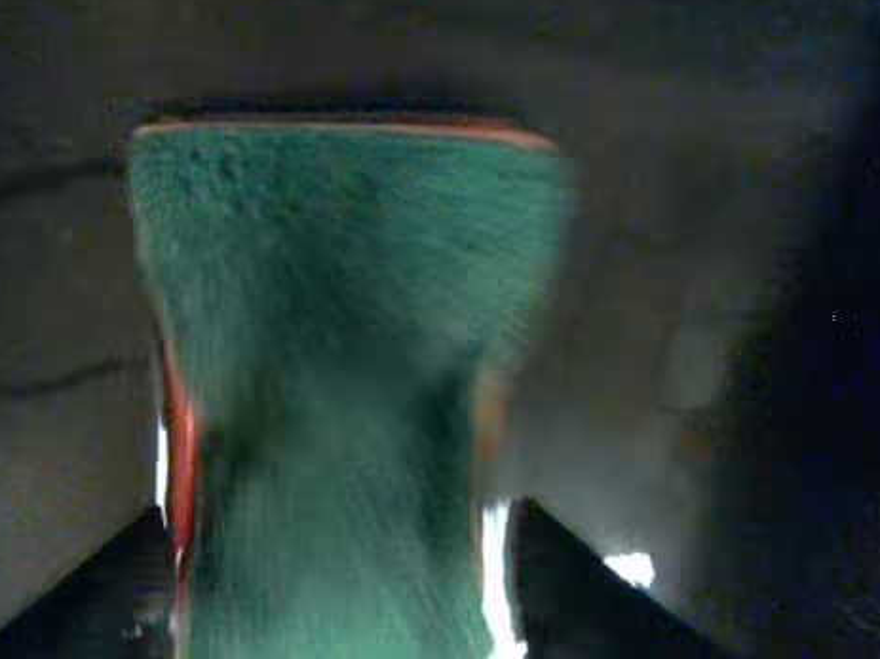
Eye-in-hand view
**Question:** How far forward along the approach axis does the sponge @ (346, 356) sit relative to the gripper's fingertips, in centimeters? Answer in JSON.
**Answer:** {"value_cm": 1.8}

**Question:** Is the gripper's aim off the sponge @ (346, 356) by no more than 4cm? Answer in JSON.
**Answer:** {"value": true}

